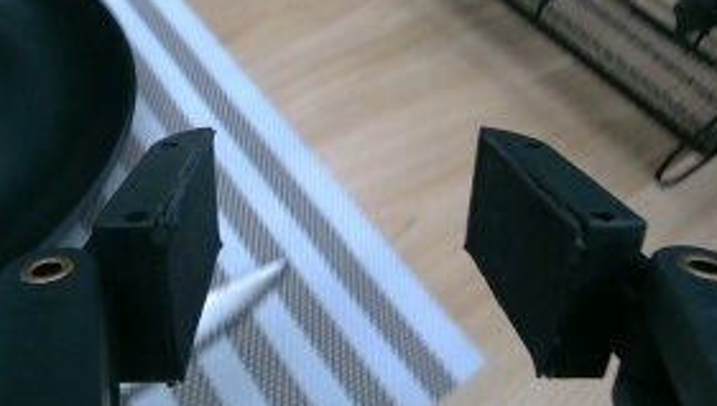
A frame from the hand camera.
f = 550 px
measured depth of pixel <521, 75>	31.1 cm
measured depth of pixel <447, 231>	22.7 cm
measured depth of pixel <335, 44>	28.2 cm
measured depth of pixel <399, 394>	17.9 cm
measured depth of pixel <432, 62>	29.5 cm
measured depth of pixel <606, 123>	30.4 cm
